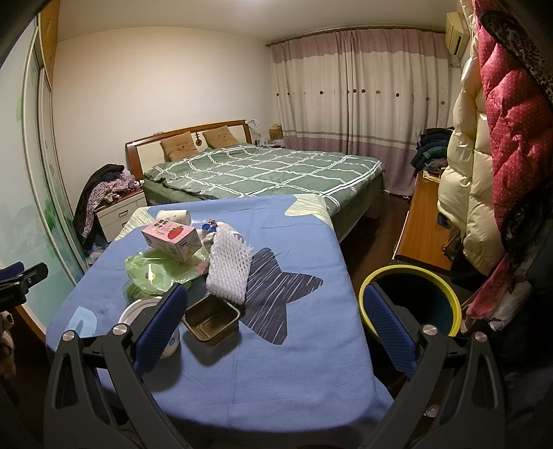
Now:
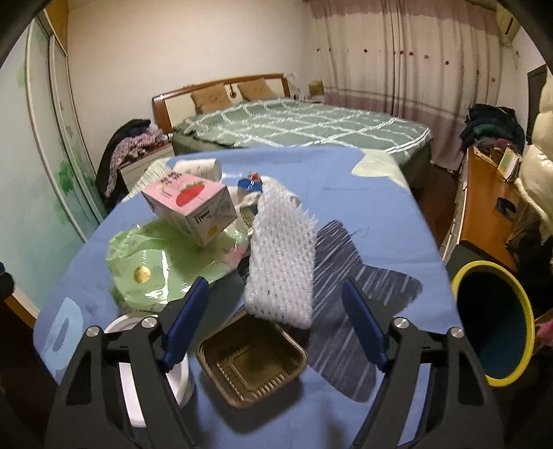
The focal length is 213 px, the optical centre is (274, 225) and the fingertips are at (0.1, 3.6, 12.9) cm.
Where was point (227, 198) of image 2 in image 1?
[196, 235]
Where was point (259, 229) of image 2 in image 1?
[213, 251]
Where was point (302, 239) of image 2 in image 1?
[241, 258]
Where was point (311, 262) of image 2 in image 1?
[246, 271]
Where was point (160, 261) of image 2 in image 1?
[159, 270]
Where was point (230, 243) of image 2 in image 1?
[198, 261]
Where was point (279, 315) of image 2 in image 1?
[226, 295]
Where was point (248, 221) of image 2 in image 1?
[209, 249]
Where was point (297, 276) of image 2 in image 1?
[236, 277]
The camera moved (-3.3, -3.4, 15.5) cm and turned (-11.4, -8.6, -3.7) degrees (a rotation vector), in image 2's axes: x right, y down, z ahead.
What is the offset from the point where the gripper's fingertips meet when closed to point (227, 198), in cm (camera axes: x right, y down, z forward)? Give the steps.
Match in image 1: (196, 235)
Lens distortion: small
With the camera's turn undone = (196, 235) rotated by (11.4, 8.6, 3.7) degrees = (231, 189)
Parallax in y = 189 - 198 = -9 px, too small to triangulate
Depth ≈ 18.6 cm
Right of the camera = (x - centre x) × depth / focal length = (227 - 274) × 18.6 / 213 = -4.1 cm
Down from the camera = (y - centre y) × depth / focal length = (198 - 225) × 18.6 / 213 = -2.4 cm
Offset = (right, down, depth) - fingertips = (-4.1, -2.4, 18.6) - (0.1, 3.6, 12.9) = (-4.2, -6.0, 5.7) cm
Between the fingers? no
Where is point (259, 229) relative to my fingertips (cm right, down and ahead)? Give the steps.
Match in image 1: (213, 251)
Lens distortion: too large to triangulate
Depth ≈ 19.5 cm
Right of the camera = (x - centre x) × depth / focal length = (259 - 274) × 19.5 / 213 = -1.4 cm
Down from the camera = (y - centre y) × depth / focal length = (229 - 225) × 19.5 / 213 = 0.4 cm
Offset = (right, down, depth) - fingertips = (-1.4, 0.4, 19.5) - (0.1, 3.6, 12.9) = (-1.5, -3.2, 6.6) cm
Between the fingers? no
